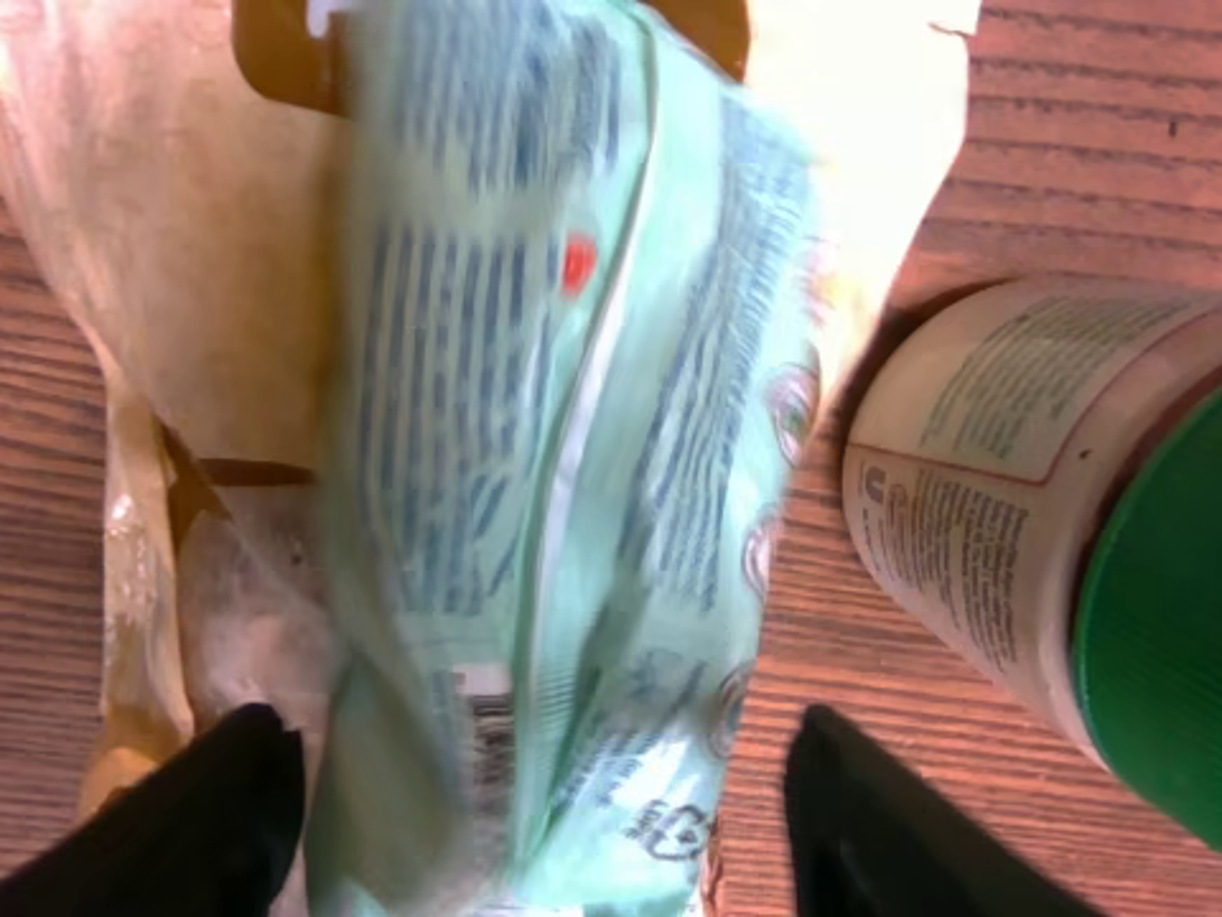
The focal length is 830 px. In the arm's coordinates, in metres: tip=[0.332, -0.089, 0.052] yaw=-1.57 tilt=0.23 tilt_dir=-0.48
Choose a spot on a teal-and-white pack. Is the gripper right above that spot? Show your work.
Teal-and-white pack: at (579, 322)
Where the gripper would land: (508, 753)
Offset right in the image ≈ 0.009 m
Offset up in the image ≈ 0.048 m
Image right, in the arm's axes = (cos(yaw), sin(yaw)) = (cos(-1.57), sin(-1.57)) = (0.001, -1.000)
Image up, in the arm's axes = (-sin(yaw), cos(yaw)) = (1.000, 0.001)
Move = offset right × image right + offset up × image up = 0.009 × (0.001, -1.000) + 0.048 × (1.000, 0.001) = (0.048, -0.009) m
Goal = tip + move = (0.332, -0.089) + (0.048, -0.009) = (0.380, -0.098) m
Length of the move = √(0.048² + (-0.009)²) = 0.049 m
Lined up (within 0.02 m)? 0.049 ≥ 0.02, so no
